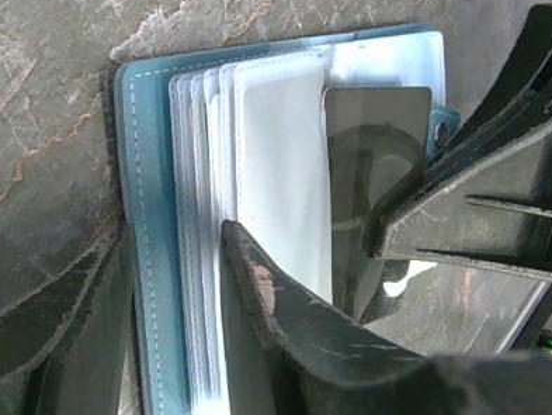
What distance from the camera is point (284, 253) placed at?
0.178 metres

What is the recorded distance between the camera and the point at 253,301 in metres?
0.096

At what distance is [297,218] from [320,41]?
0.197 ft

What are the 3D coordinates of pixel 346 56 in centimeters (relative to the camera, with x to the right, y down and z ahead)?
(2.2, -4.9, 20.1)

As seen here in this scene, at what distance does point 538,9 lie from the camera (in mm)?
254

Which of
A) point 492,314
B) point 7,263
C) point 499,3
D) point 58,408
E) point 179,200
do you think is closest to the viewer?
point 58,408

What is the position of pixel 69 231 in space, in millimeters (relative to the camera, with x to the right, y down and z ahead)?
(-48, 6, 137)

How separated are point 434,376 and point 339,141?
0.163 m

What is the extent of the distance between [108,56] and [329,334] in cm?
8.7

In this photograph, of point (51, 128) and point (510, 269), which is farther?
point (510, 269)

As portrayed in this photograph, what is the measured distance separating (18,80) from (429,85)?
0.542ft

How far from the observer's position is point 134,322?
0.528ft

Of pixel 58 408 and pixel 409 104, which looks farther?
pixel 409 104

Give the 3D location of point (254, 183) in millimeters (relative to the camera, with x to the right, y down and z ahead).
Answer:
(-6, -6, 162)

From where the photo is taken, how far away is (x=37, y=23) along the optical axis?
12.1 centimetres

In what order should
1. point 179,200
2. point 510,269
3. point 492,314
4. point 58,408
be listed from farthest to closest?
point 492,314
point 510,269
point 179,200
point 58,408

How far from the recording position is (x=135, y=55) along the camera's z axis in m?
0.143

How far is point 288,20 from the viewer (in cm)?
18.8

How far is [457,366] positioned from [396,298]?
212 mm

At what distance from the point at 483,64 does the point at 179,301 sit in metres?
0.221

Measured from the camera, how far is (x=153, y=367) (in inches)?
6.38

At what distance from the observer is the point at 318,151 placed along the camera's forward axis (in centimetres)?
18.7

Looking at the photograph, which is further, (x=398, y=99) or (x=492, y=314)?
(x=492, y=314)
